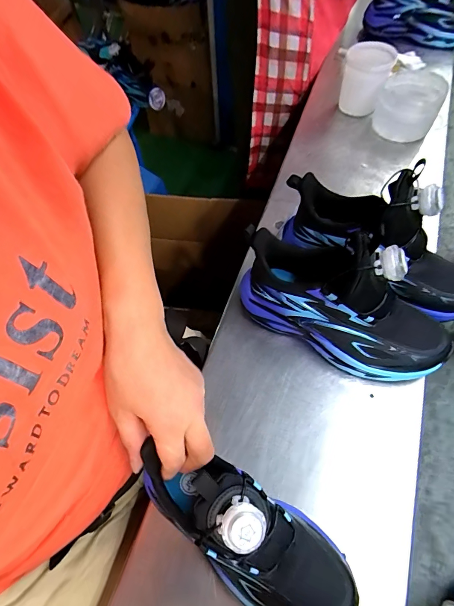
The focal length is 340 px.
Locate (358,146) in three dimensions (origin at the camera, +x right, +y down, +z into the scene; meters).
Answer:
(0.214, -0.253, 0.589)

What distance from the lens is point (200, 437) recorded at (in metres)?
0.253

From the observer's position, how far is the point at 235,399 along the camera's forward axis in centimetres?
37.2

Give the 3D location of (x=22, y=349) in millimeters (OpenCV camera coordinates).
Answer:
(-103, 24, 167)

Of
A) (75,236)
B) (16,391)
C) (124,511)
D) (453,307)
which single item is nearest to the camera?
(16,391)

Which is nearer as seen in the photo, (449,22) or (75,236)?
(75,236)

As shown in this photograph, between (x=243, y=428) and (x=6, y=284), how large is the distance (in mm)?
272

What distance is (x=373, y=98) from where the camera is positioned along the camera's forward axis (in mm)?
599

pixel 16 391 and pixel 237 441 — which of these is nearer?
pixel 16 391

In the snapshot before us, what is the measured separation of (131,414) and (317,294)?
20.4 cm

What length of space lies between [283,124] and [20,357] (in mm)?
775

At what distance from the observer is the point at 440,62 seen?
79.3 cm

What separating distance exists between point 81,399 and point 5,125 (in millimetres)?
156

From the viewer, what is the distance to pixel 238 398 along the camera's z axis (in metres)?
0.372

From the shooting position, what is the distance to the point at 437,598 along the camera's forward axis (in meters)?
0.292

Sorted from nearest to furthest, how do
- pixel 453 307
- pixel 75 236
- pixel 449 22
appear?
pixel 75 236 → pixel 453 307 → pixel 449 22

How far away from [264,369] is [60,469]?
0.234 metres

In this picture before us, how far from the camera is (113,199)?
275mm

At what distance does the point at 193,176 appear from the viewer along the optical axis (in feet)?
5.406

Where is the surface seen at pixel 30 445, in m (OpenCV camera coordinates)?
(-0.106, 0.077, 0.174)

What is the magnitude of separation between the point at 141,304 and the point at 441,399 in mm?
346

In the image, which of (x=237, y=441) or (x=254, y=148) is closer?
(x=237, y=441)

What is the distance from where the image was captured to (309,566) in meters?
0.251
